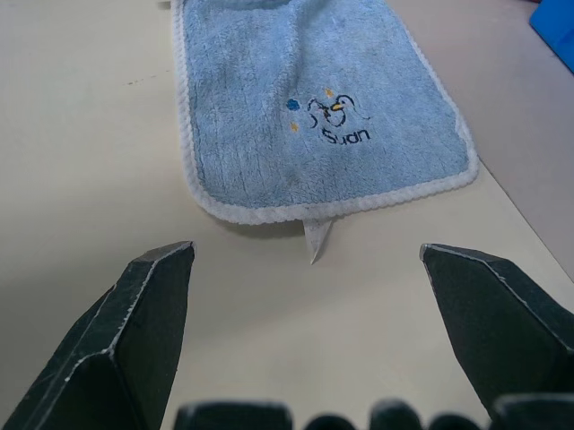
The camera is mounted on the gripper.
Q: Tell me how far into the scene point (205,119) sits, measured from the camera. Give it in cm. Number only.
A: 23.5
Q: Tell me how far into the scene point (170,371) sits, measured from the camera. Give it in cm. Number only.
A: 7.9
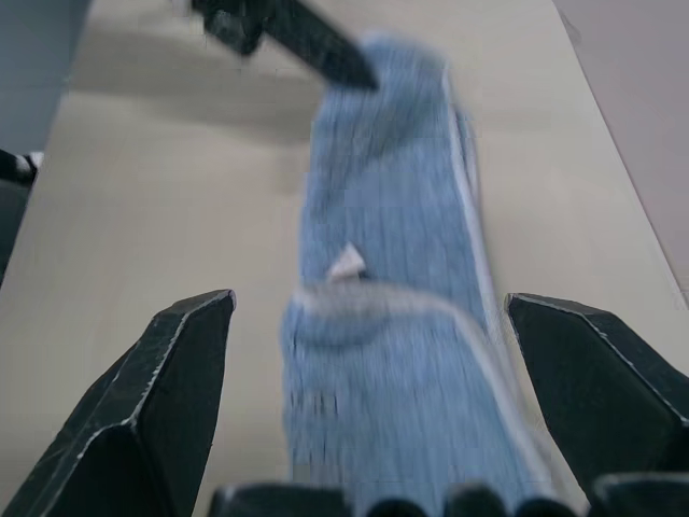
Q: Tell me how far into the scene point (351,307) sits, measured from the camera. Give it in cm. Number only.
A: 22.6
Q: Tell me how far into the scene point (290,472) sits, measured from the camera. Give it in cm. Number only.
A: 19.0
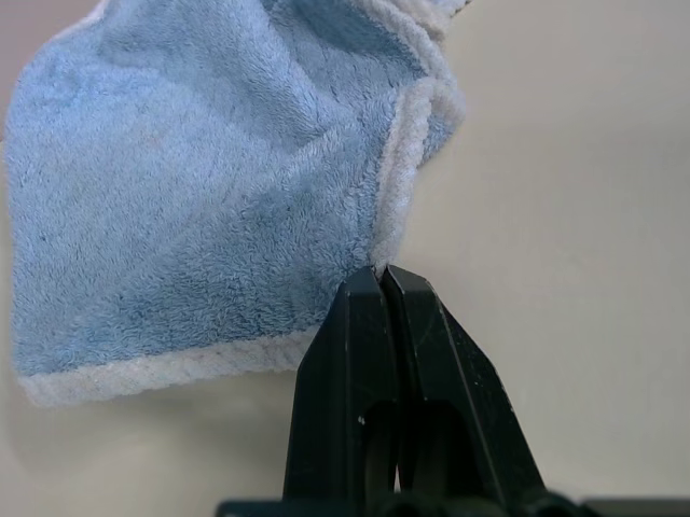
Q: Tell me how far into the scene point (157,167) sits, measured from the camera. Give it in cm. Number only.
A: 14.1
Q: Tell me how far into the scene point (474,248) sits, measured from the camera. Give it in cm. Number only.
A: 12.0
